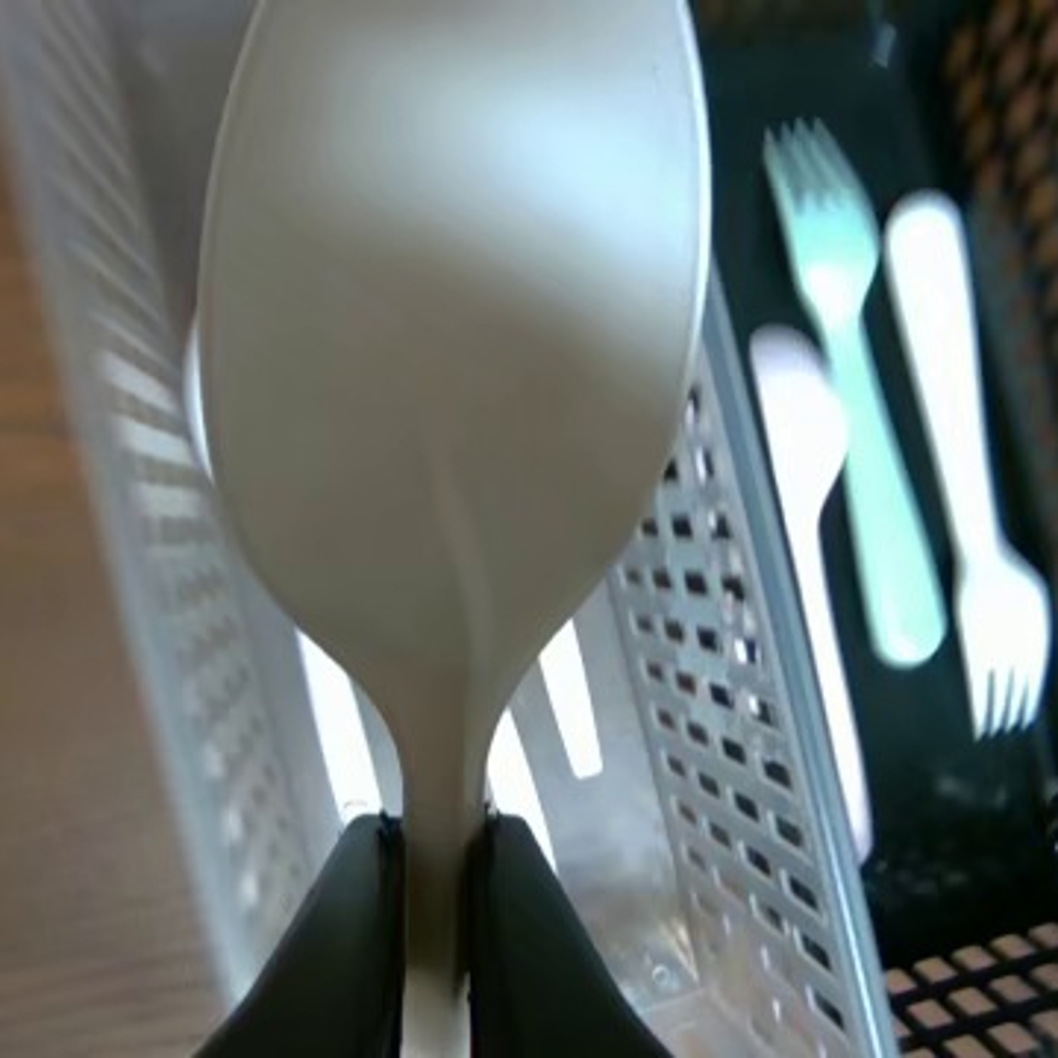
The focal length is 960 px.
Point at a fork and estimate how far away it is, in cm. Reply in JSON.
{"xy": [833, 233], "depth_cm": 27.5}
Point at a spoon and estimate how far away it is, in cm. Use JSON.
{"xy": [806, 424], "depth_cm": 27.5}
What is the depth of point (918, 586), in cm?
27.9
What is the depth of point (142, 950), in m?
0.265
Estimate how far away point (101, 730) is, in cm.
26.4
